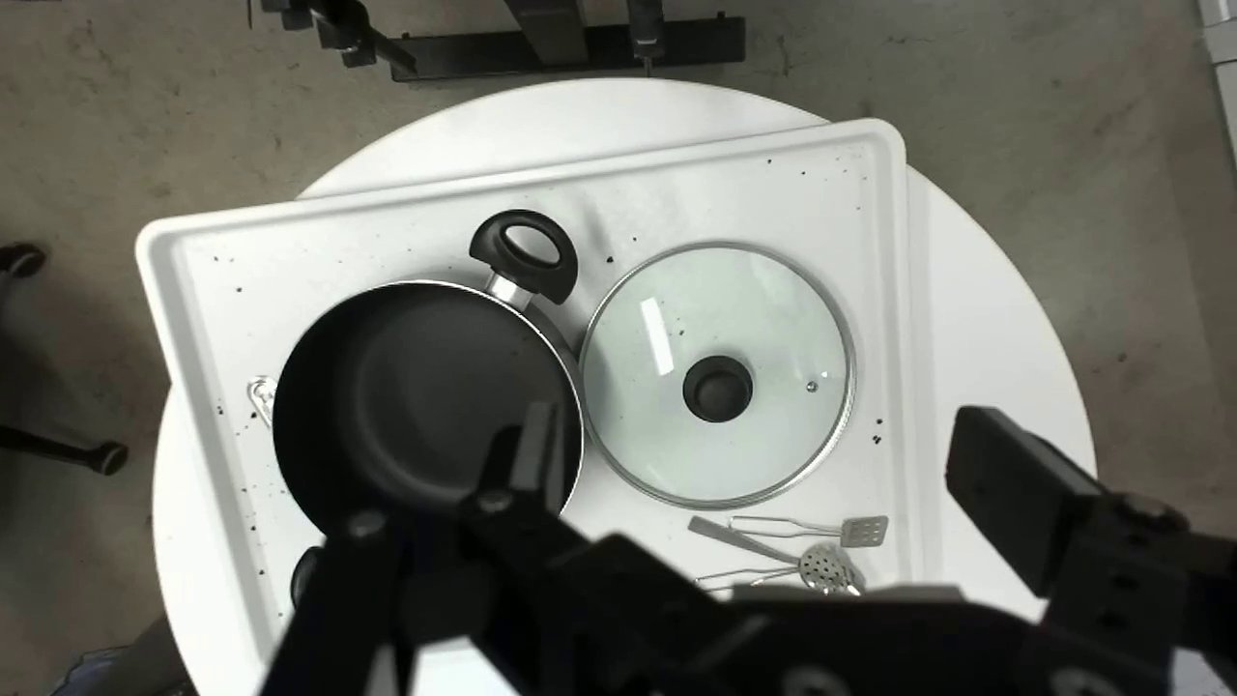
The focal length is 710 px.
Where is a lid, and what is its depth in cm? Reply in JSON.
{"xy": [715, 354], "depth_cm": 63.9}
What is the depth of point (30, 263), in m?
1.404
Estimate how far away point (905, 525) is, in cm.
65.6
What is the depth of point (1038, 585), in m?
0.132
